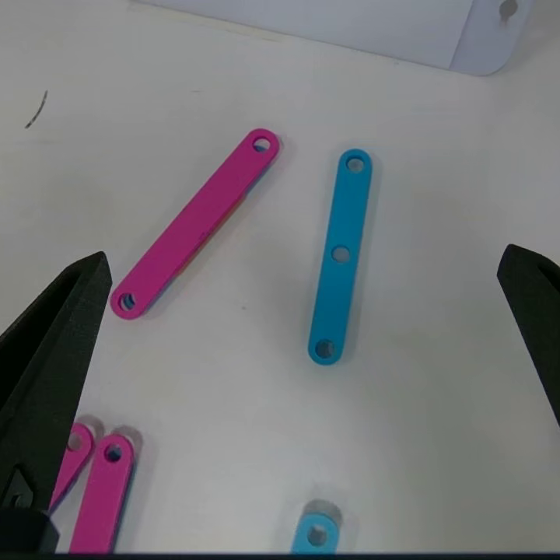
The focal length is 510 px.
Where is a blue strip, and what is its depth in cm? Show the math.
Pixel: (340, 261)
Opposite edges: (323, 364), (358, 149)
Apparent span = √((358 − 323)² + (364 − 149)²) = 218 px
Physical span ≈ 11.6 cm
Distance = focal length × physical span / apparent span = 510 × 11.6 / 218 = 27.1 cm
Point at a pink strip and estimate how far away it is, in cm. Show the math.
Pixel: (215, 201)
Opposite edges: (117, 315), (273, 133)
Apparent span = √((273 − 117)² + (315 − 133)²) = 240 px
Physical span ≈ 13.0 cm
Distance = focal length × physical span / apparent span = 510 × 13.0 / 240 = 27.6 cm
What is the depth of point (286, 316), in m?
0.269
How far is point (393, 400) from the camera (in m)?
0.255
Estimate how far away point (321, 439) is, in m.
0.255
